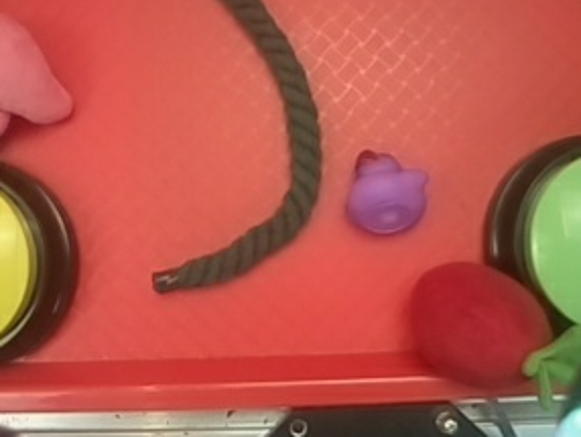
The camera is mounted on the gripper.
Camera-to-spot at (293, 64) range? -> 29.5 cm
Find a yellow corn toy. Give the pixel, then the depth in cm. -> no yellow corn toy in this image
